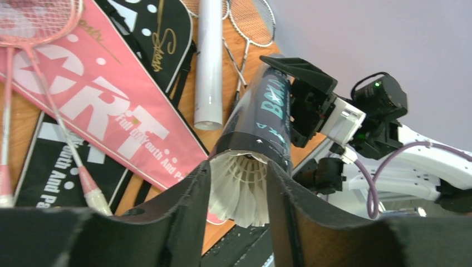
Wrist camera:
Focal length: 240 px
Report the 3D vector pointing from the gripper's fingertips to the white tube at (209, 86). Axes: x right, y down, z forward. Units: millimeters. [-72, -132, 410]
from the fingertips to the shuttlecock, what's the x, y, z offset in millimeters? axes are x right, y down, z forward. [0, 25, 27]
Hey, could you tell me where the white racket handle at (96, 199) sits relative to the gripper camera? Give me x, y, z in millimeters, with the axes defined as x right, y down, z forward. [-236, 105, 390]
